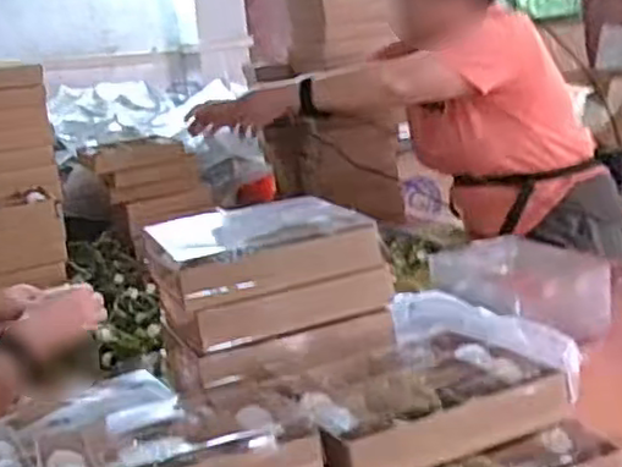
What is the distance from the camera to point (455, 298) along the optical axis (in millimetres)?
1299

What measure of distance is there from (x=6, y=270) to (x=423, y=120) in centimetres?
96.3

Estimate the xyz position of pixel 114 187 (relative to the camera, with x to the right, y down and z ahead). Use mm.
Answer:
(-475, -111, 1916)

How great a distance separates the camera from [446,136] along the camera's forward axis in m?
1.803

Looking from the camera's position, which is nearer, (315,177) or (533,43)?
(533,43)

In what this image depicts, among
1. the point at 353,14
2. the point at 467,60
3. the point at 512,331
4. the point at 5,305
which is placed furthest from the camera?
the point at 353,14

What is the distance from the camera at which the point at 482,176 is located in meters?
1.818

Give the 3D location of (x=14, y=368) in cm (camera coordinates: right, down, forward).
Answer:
(-41.4, 19.0, 109.4)

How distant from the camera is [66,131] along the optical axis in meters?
2.324

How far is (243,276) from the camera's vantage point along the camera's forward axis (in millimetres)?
803

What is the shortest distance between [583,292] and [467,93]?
0.566 metres

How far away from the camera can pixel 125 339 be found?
4.436ft

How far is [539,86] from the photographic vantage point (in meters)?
1.735

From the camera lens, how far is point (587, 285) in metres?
1.242

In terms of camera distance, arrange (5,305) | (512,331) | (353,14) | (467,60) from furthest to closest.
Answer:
(353,14), (467,60), (5,305), (512,331)

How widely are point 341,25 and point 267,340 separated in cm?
144.7

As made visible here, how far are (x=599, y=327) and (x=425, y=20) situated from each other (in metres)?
0.768

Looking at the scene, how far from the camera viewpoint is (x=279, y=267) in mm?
823

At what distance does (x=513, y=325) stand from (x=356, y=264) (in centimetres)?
37.4

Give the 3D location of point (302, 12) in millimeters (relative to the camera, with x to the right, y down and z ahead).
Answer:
(-22, -558, 2046)

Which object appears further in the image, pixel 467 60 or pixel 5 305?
pixel 467 60

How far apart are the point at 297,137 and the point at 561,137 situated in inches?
28.03

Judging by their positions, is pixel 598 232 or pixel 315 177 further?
pixel 315 177
